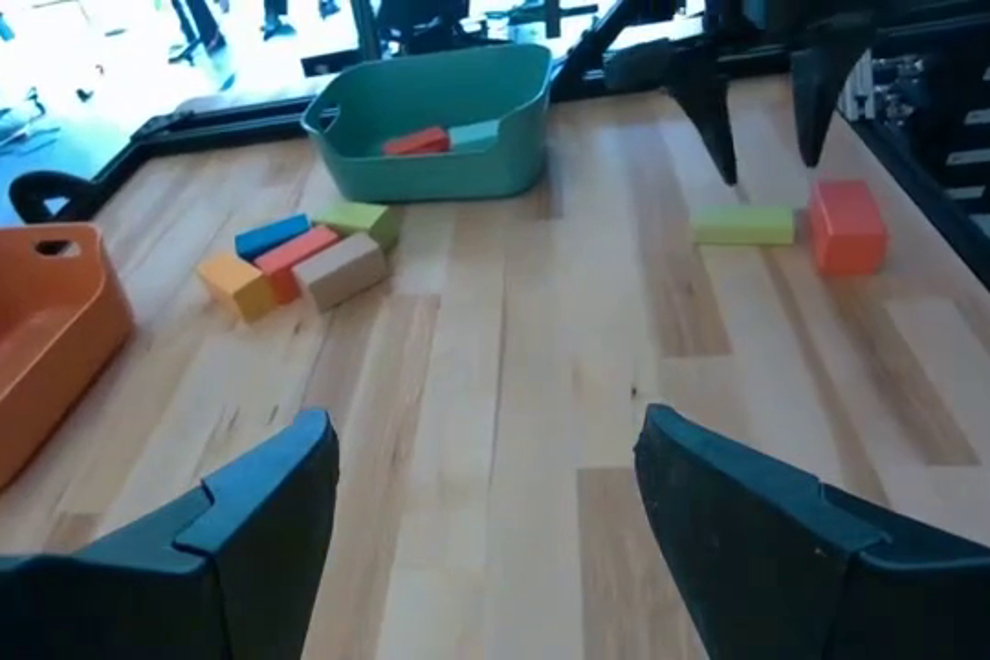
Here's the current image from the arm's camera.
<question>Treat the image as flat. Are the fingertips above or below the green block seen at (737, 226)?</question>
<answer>below</answer>
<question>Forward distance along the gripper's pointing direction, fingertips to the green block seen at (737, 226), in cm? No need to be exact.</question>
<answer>31</answer>
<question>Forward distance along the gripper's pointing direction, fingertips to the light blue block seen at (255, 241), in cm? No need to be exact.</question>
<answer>37</answer>
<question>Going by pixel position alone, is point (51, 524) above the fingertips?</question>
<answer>no</answer>
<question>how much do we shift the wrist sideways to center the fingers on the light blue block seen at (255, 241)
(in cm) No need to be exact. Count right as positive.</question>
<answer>-15</answer>
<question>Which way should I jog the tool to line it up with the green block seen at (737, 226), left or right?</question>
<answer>right</answer>
